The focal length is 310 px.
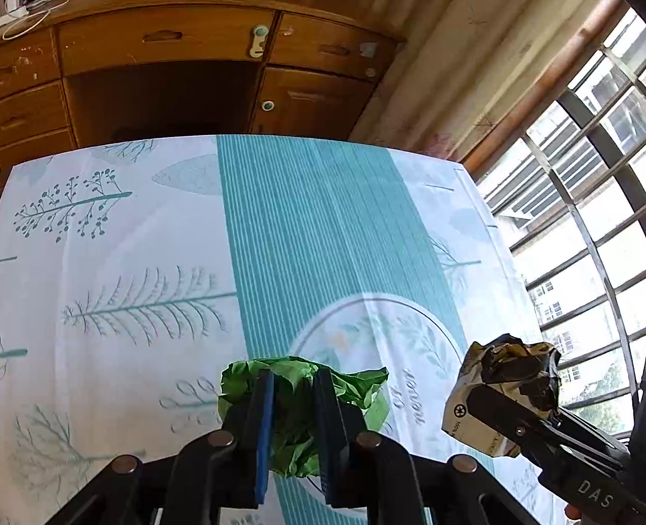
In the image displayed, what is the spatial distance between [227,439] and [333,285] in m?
0.221

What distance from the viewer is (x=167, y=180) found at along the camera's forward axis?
27.1cm

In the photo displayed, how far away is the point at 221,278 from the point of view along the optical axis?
9.62 inches

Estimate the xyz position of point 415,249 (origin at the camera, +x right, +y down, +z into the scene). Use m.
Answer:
(0.104, -0.016, 0.343)

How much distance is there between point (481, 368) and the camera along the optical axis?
15.4 centimetres

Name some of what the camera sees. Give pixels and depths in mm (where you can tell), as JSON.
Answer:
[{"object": "crumpled green paper wad", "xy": [353, 389]}, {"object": "barred window", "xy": [595, 241]}, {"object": "patterned tablecloth", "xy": [127, 241], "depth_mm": 227}]

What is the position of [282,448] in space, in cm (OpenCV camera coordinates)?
(-1.3, 6.6, 9.8)

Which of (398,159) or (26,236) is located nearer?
(26,236)

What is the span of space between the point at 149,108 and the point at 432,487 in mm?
912

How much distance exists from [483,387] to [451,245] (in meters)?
0.255

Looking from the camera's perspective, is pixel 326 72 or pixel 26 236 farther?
pixel 326 72

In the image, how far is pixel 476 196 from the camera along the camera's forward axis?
0.465 meters

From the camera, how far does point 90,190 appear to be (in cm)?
23.6

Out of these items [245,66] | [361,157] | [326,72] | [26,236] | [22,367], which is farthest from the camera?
[326,72]

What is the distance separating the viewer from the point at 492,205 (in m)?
0.831

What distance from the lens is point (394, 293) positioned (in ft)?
0.993

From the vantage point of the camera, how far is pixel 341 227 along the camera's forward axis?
317mm

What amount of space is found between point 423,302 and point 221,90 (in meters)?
0.731
